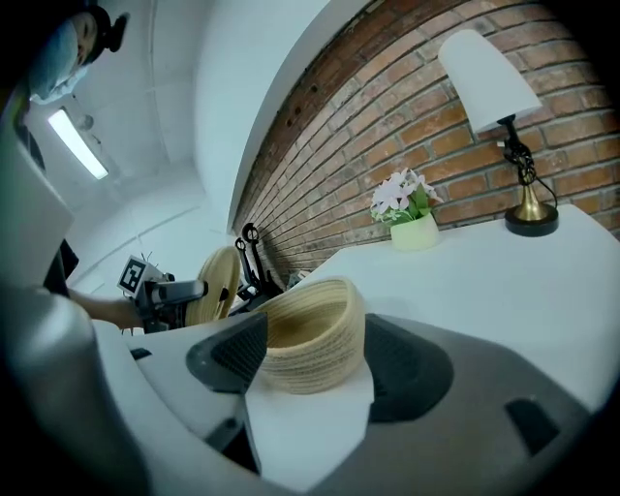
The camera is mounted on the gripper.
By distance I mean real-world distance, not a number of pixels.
From the spot at pixel (190,278), how far is the spot at pixel (281,211)? Answer in a sentence.
I'd say 226.8 centimeters.
From the camera's point of view, which is nearer: the spot at pixel (341,244) or the box located at (312,334)? Answer in a sentence.
The closer one is the box located at (312,334).
In terms of depth, which comes first from the camera: the spot at pixel (190,278) or the spot at pixel (281,211)? Answer in a sentence.
The spot at pixel (281,211) is closest.
What's the distance from my viewpoint to the spot at pixel (302,319)? Tell me briefly.
25.4 centimeters.
Is the spot at pixel (373,303) in excess of 33 centimeters from the lens?
No.
Estimate how far the box located at (312,334) lies from the spot at pixel (341,244) in the physical scene. Tell me briefly.
About 49.9 centimeters apart.
How far is the spot at pixel (348,276) from where the picture was taken? Answer in a sentence.
I'd estimate 41.3 centimeters.
